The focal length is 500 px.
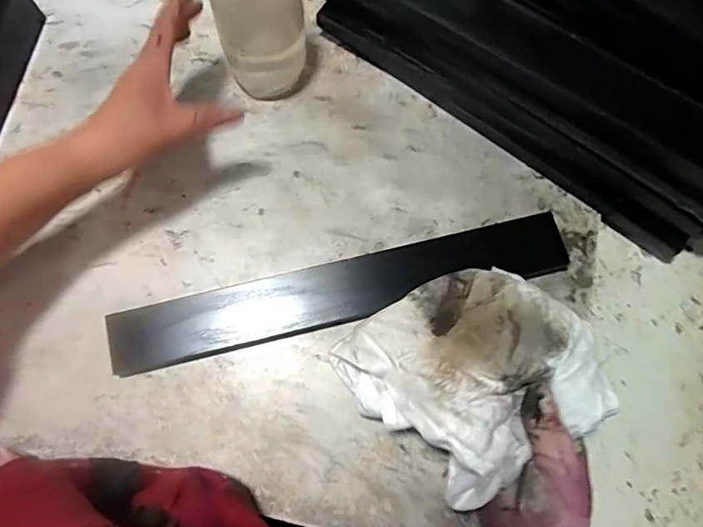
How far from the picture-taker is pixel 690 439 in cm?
44.2

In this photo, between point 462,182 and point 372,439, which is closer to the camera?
point 372,439

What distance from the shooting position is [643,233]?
0.472 meters

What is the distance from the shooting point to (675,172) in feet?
1.340

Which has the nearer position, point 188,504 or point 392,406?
point 188,504

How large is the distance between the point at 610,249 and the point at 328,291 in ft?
0.875

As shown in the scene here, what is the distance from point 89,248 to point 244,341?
0.168 metres

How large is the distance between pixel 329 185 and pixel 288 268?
0.284ft

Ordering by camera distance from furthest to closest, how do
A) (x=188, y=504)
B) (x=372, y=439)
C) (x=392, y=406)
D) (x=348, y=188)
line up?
(x=348, y=188) → (x=372, y=439) → (x=392, y=406) → (x=188, y=504)

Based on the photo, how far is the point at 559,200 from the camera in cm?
47.2

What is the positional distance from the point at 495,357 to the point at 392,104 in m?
0.262

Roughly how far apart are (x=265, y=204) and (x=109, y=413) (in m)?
0.221

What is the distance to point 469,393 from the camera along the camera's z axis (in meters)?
0.338

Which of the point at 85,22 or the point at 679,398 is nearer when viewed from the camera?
the point at 679,398

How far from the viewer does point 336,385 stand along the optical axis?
418 millimetres

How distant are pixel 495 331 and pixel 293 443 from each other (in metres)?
0.183

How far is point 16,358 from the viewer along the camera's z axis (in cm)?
41.1

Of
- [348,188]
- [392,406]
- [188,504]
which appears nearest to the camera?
[188,504]

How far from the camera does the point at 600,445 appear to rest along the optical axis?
43.7cm

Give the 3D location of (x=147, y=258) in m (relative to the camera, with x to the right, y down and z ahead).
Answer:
(-0.182, -0.005, 0.436)

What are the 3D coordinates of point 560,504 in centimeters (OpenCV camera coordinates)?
(12.9, 15.0, 32.0)

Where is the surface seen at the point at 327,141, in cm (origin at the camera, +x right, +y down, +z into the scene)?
(-2.3, -11.6, 47.4)

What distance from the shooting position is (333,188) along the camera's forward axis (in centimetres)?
46.1
